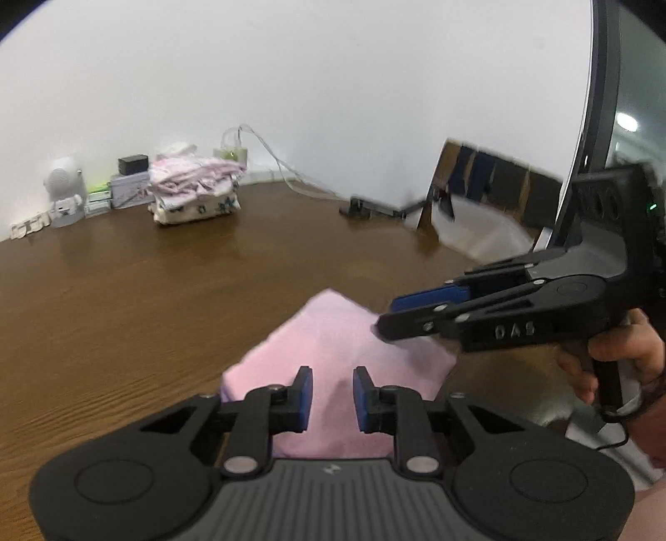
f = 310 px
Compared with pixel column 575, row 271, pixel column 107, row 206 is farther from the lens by 33.1 cm.
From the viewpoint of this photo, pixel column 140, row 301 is 27.8 cm away.
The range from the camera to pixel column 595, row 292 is 11.4 cm.
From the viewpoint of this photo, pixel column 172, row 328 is 25.5 cm away.
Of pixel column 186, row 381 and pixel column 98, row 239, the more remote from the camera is pixel column 98, row 239.
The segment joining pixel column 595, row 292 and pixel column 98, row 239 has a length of 57.6 cm.
